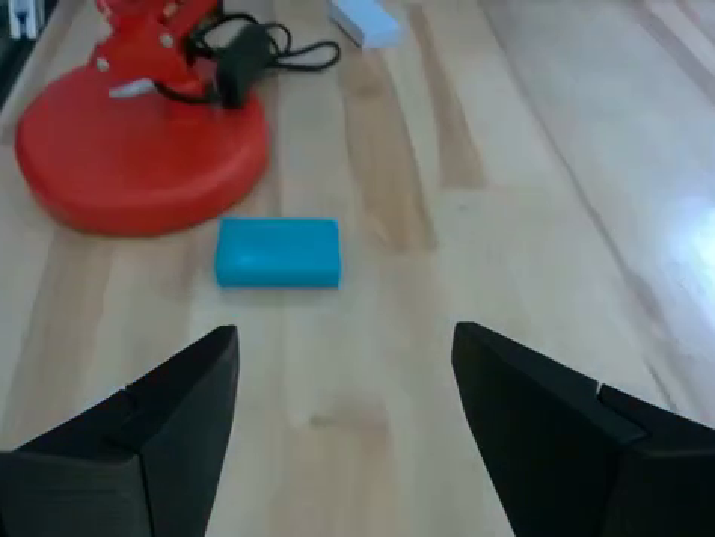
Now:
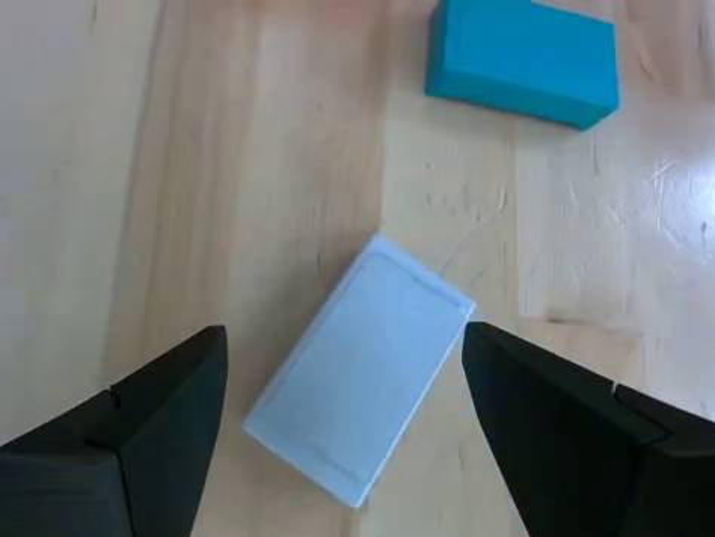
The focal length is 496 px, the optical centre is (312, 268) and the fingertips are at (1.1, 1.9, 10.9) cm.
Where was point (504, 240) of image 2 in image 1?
[276, 371]
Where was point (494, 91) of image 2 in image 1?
[258, 276]
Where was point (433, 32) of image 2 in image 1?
[217, 248]
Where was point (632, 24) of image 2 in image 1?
[369, 216]
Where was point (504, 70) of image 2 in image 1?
[259, 262]
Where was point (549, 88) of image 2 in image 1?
[291, 268]
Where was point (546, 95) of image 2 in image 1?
[291, 272]
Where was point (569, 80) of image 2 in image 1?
[305, 260]
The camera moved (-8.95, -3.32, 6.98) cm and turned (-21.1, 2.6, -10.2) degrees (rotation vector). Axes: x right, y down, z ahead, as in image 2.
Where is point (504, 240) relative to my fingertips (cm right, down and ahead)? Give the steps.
Match in image 1: (276, 371)
Lens distortion: small
Corrected for the turn = (276, 371) rotated by (21.1, -2.6, 10.2) degrees = (252, 177)
Disparity in x = 252 - 504 = -252 px
Pixels from centre = 252 - 312 = -60 px
Depth = (focal length * move right - pixels from centre * move ahead) / disparity = (496 * (-8.95) - (-60) * 6.98) / (-252) = (-4439.2 - (-418.8)) / (-252) = -4020.4 / (-252) = 16.0 cm
Right of the camera = (x - centre x) * depth / focal length = (504 - 312) * 16.0 / 496 = 6.2 cm
Down from the camera = (y - centre y) * depth / focal length = (240 - 268) * 16.0 / 496 = -0.9 cm
Offset = (right, down, depth) - fingertips = (6.2, -0.9, 16.0) - (1.1, 1.9, 10.9) = (5.1, -2.8, 5.1) cm
Is that point where the fingertips would close? no
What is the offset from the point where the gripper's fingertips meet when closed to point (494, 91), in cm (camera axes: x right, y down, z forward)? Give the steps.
Match in image 1: (258, 276)
Lens distortion: small
Corrected for the turn = (258, 276) rotated by (21.1, -2.6, 10.2) degrees = (247, 73)
Disparity in x = 247 - 494 = -247 px
Pixels from centre = 247 - 312 = -65 px
Depth = (focal length * move right - pixels from centre * move ahead) / disparity = (496 * (-8.95) - (-65) * 6.98) / (-247) = (-4439.2 - (-453.7)) / (-247) = -3985.5 / (-247) = 16.1 cm
Right of the camera = (x - centre x) * depth / focal length = (494 - 312) * 16.1 / 496 = 5.9 cm
Down from the camera = (y - centre y) * depth / focal length = (91 - 268) * 16.1 / 496 = -5.7 cm
Offset = (right, down, depth) - fingertips = (5.9, -5.7, 16.1) - (1.1, 1.9, 10.9) = (4.8, -7.6, 5.2) cm
Is that point where the fingertips would close? no
